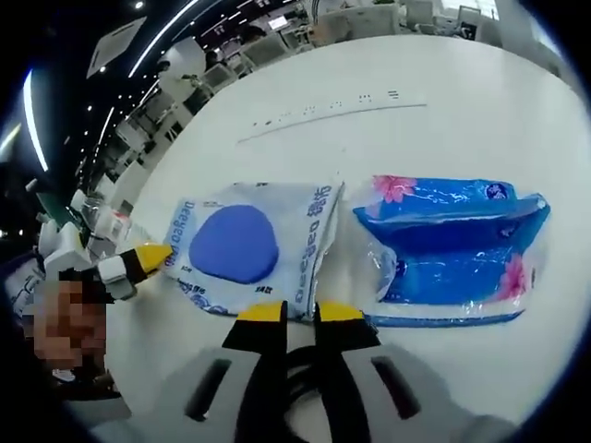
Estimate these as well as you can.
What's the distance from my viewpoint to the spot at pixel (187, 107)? 265.9 centimetres
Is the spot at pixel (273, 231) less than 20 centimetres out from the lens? yes
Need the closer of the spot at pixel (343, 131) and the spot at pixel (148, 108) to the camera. the spot at pixel (343, 131)
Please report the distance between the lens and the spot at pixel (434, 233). 8.5 centimetres
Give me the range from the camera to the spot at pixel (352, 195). 15.7 centimetres
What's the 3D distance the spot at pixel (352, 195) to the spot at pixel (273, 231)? 7.1 centimetres
